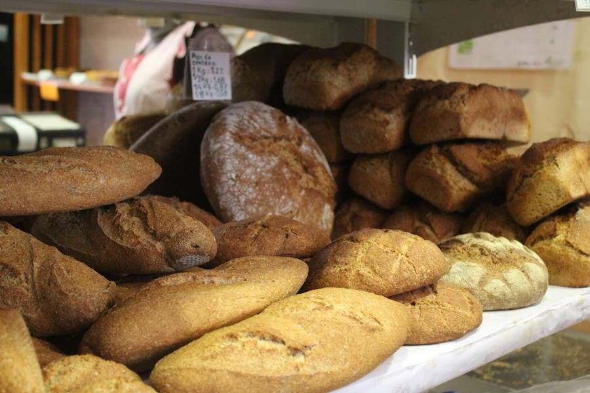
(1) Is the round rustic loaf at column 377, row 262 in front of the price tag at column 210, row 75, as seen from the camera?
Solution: Yes.
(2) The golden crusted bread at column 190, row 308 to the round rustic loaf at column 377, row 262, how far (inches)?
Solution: A straight line from the golden crusted bread at column 190, row 308 to the round rustic loaf at column 377, row 262 would be 10.6 in long.
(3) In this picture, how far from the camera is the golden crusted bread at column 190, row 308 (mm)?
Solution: Along the camera's viewing axis, the golden crusted bread at column 190, row 308 is 1136 mm out.
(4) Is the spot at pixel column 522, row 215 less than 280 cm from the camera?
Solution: Yes.
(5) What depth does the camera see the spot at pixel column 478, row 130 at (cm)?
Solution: In this image, the depth of the spot at pixel column 478, row 130 is roughly 169.8 cm.
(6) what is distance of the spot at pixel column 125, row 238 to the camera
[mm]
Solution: From the viewpoint of this photo, the spot at pixel column 125, row 238 is 1266 mm away.
